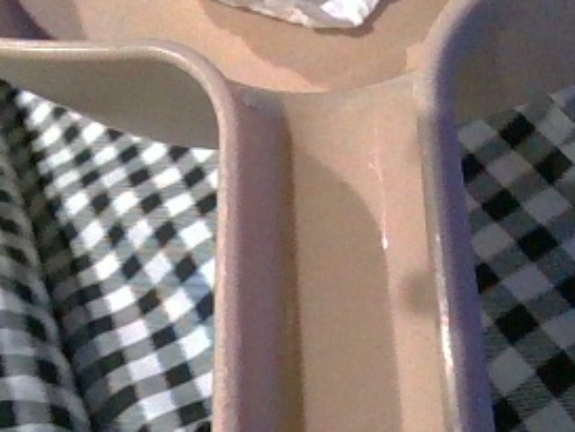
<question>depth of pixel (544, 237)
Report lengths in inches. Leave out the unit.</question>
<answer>10.1</answer>
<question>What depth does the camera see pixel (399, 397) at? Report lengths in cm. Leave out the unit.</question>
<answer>9.1</answer>
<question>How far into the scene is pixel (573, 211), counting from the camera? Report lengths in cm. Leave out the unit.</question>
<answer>25.6</answer>
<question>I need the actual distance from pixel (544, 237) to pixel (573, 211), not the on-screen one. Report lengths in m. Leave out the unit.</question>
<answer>0.011</answer>
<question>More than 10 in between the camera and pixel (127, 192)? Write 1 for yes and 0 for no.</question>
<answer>1</answer>
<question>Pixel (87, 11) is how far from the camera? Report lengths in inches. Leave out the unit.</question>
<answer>8.0</answer>
